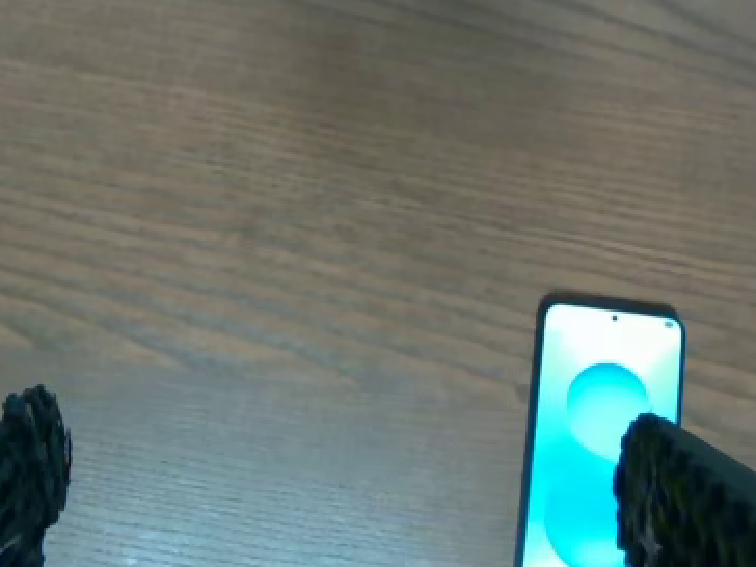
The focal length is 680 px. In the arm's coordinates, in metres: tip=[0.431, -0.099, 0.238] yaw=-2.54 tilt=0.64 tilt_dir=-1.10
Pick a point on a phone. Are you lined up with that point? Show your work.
Phone: at (609, 354)
Where the gripper would land if it went straight down: (292, 370)
Gap right in the image ≈ 0.161 m
Gap up in the image ≈ 0.008 m
Image right, in the arm's axes = (cos(yaw), sin(yaw)) = (cos(-2.54), sin(-2.54)) = (-0.824, -0.566)
Image up, in the arm's axes = (-sin(yaw), cos(yaw)) = (0.566, -0.824)
Move = gap right * image right + gap up * image up = 0.161 * (-0.824, -0.566) + 0.008 * (0.566, -0.824) = (-0.128, -0.098) m
Goal = tip + move = (0.431, -0.099) + (-0.128, -0.098) = (0.303, -0.197) m
Length of the move = sqrt((-0.128)^2 + (-0.098)^2) = 0.161 m
Lined up (within 0.02 m)? 0.161 >= 0.02, so no
